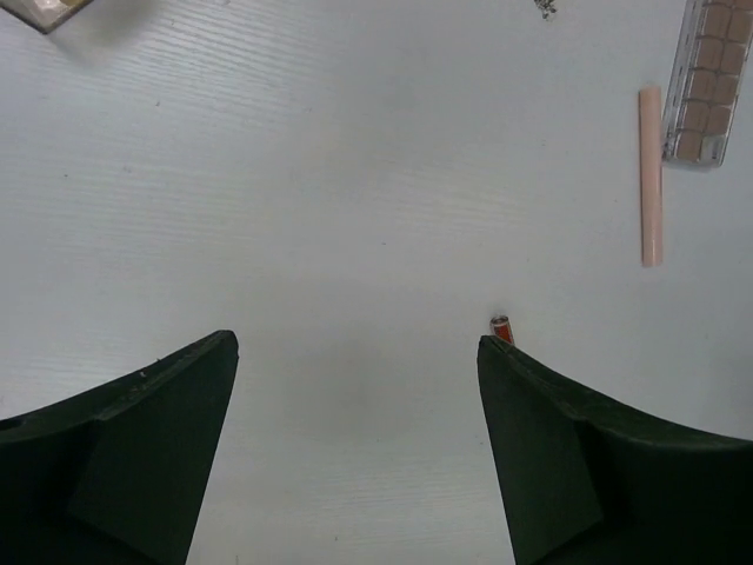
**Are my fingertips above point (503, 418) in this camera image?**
yes

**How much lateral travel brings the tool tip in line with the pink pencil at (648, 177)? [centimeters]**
right 20.7

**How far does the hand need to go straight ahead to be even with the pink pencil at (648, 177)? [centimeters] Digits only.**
19.4

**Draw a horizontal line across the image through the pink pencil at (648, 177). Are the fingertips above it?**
no

